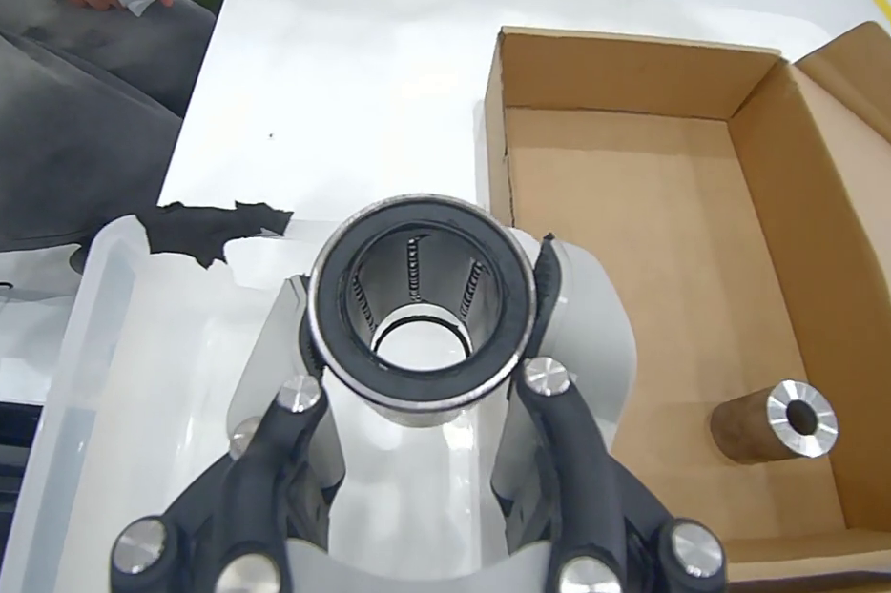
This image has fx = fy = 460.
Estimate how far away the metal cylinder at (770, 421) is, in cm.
22.8
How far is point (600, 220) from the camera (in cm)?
32.0
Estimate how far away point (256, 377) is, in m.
0.096
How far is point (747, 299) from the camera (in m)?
0.302
